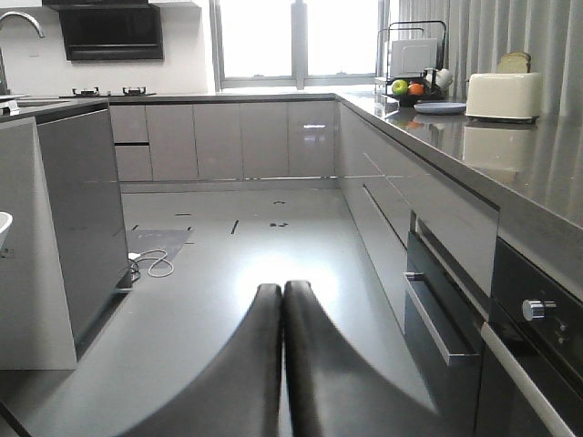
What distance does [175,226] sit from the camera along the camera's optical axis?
3.11 m

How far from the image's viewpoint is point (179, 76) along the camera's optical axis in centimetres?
439.4

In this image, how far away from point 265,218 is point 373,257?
1147 mm

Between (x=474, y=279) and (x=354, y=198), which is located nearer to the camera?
(x=474, y=279)

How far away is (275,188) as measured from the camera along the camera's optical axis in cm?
400.9

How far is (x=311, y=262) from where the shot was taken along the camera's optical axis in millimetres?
2453

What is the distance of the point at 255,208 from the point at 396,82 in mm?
1576

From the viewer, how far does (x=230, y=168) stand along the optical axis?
156.12 inches

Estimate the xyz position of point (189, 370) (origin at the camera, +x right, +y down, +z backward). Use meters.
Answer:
(-0.315, 0.599, -1.578)

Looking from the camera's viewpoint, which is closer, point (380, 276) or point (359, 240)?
point (380, 276)

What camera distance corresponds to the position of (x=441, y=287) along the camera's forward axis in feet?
3.75

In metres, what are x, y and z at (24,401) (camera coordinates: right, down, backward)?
(-0.817, 0.651, -1.453)

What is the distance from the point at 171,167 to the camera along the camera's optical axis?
13.051 feet

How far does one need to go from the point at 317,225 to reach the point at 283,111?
1224 millimetres

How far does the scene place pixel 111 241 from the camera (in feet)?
6.58

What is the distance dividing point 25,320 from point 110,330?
0.35m

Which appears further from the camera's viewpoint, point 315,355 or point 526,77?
point 526,77
